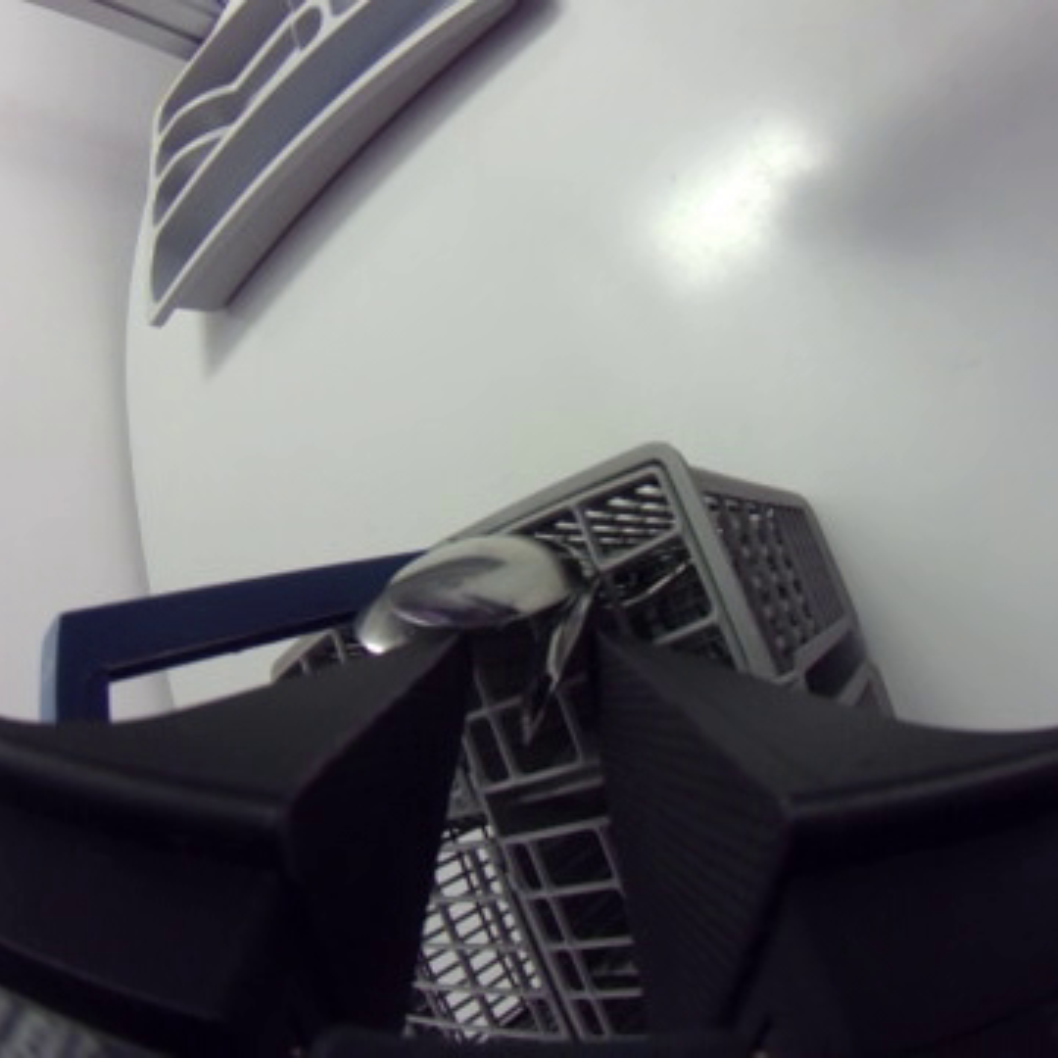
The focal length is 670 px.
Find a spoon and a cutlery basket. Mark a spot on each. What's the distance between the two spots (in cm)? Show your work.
Spoon: at (471, 598), depth ≈ 10.9 cm
Cutlery basket: at (712, 553), depth ≈ 11.4 cm
Gap across the image ≈ 4.2 cm
Depth gap = 11.4 − 10.9 = 0.5 cm
Total distance = √(gap across the image² + depth gap²) = √(4.2² + 0.5²) = 4.2 cm
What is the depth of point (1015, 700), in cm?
16.6
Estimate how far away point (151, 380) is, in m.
0.555
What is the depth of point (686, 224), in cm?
25.0
